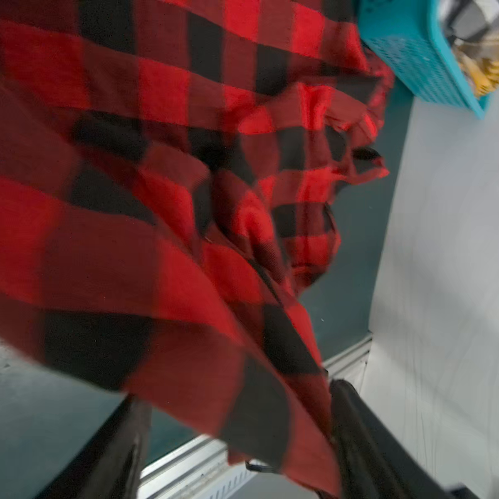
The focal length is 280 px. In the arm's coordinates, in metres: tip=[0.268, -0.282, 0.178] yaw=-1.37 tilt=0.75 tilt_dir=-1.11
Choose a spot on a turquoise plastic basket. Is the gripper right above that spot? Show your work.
Turquoise plastic basket: pixel (398, 25)
Spot straight below the gripper: (92, 268)
Error right in the image: about 0.322 m
Error up in the image: about 0.206 m
Image right, in the arm's axes = (cos(yaw), sin(yaw)) = (cos(-1.37), sin(-1.37)) = (0.199, -0.980)
Image up, in the arm's axes = (-sin(yaw), cos(yaw)) = (0.980, 0.199)
Move = error right * image right + error up * image up = 0.322 * (0.199, -0.980) + 0.206 * (0.980, 0.199) = (0.266, -0.275) m
Target = tip + move = (0.268, -0.282) + (0.266, -0.275) = (0.534, -0.557) m
Distance to move = sqrt(0.266^2 + (-0.275)^2) = 0.383 m
Lined up (within 0.02 m)? 0.383 >= 0.02, so no
